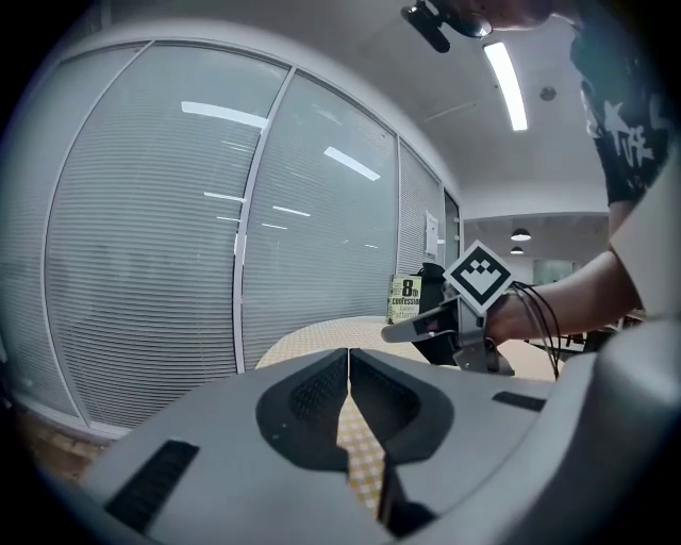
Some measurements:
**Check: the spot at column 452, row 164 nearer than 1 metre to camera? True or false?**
False.

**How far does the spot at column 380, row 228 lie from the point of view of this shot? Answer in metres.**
1.141

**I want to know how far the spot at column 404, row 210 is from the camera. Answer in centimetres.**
132.3

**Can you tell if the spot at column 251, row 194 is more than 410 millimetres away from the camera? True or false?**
True.

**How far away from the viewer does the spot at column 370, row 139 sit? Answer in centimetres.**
105.4

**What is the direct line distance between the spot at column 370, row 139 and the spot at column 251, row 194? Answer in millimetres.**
1035

